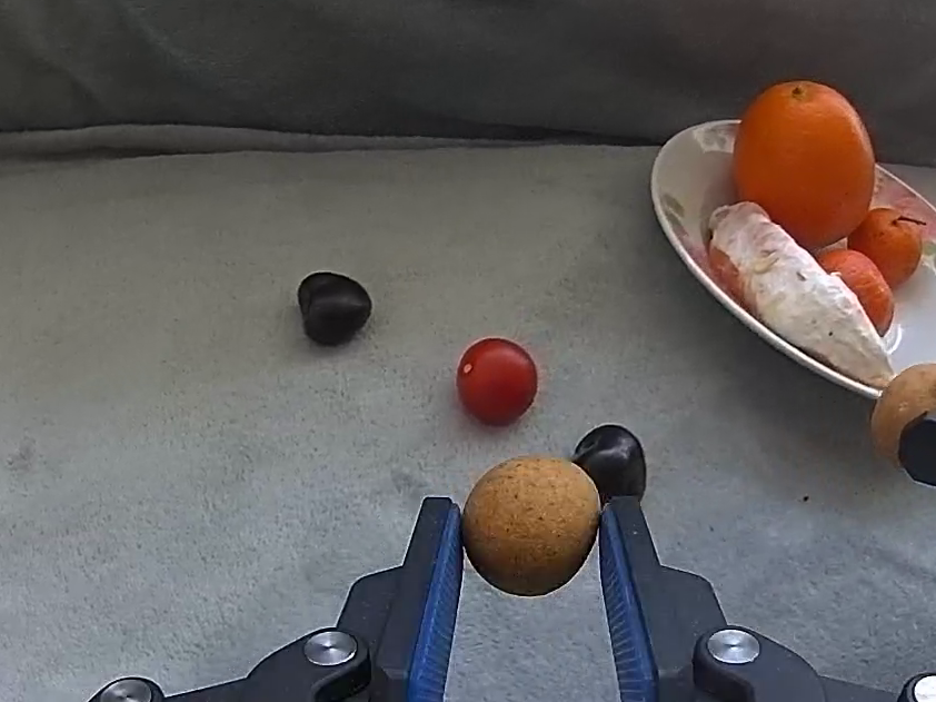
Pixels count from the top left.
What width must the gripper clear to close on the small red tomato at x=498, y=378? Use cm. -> ~2.4 centimeters.
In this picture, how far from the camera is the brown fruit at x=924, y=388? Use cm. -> ~15.7 centimeters.
